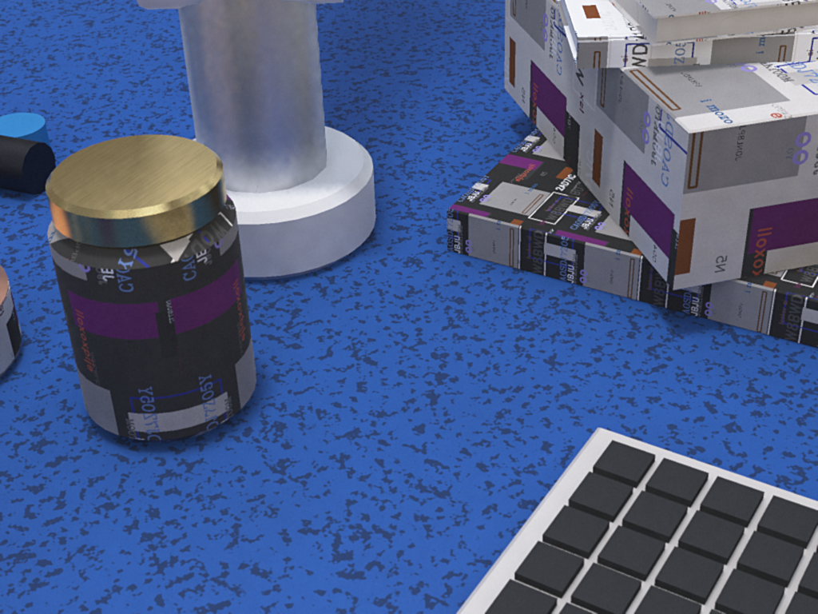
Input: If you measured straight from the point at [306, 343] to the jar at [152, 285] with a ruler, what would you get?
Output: Around 4.2 inches.
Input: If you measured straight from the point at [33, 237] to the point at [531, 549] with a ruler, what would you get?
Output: Around 12.7 inches.
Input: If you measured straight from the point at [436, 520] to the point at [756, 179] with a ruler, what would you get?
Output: Around 7.2 inches.
